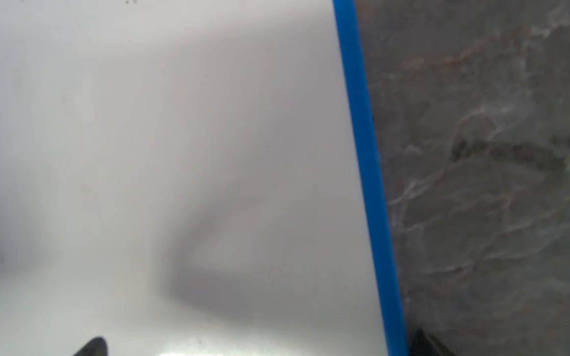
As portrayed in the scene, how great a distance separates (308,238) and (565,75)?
0.077m

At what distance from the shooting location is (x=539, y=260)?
94 millimetres

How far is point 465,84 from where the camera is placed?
94 mm

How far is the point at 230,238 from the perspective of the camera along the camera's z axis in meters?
0.109

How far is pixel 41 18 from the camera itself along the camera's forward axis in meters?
0.114

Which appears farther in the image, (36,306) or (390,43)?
(36,306)

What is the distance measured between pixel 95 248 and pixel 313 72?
9.7 cm

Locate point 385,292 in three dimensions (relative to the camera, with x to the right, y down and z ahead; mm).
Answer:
(29, 32, 101)

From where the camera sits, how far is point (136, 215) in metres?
0.112

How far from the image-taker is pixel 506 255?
3.74 inches

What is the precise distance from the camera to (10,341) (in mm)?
127

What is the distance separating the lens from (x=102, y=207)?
4.50 inches

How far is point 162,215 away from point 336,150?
62 millimetres

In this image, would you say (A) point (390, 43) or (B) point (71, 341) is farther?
(B) point (71, 341)

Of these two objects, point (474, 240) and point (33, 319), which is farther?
point (33, 319)

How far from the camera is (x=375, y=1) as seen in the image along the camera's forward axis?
0.313ft

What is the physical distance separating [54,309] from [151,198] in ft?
0.201

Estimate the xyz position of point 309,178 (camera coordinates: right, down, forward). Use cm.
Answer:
(0.7, 0.0, 10.3)

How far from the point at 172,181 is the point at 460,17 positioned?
0.096 metres

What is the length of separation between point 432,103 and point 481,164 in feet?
0.066

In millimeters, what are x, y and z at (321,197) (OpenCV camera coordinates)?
(11, 6, 103)
